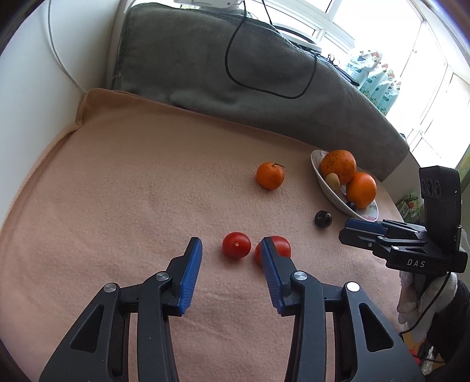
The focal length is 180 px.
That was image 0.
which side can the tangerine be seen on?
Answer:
right
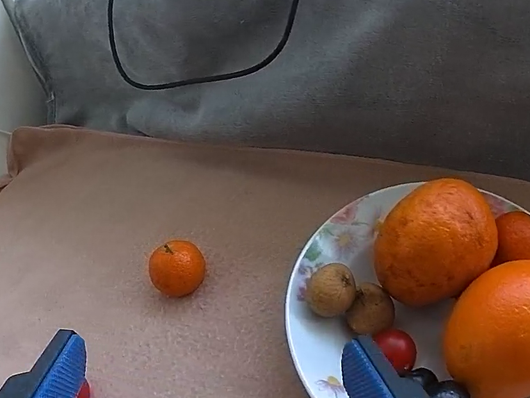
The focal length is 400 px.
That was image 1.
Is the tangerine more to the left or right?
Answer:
left
